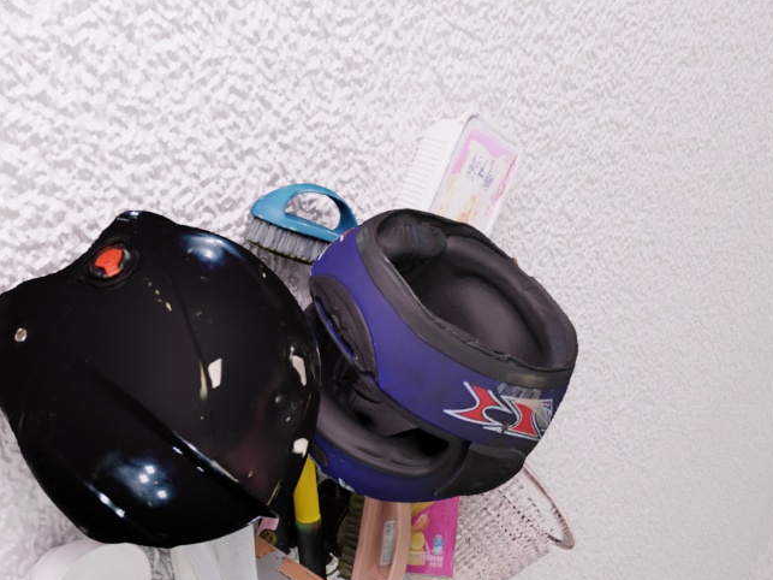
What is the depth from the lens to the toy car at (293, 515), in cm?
120.0
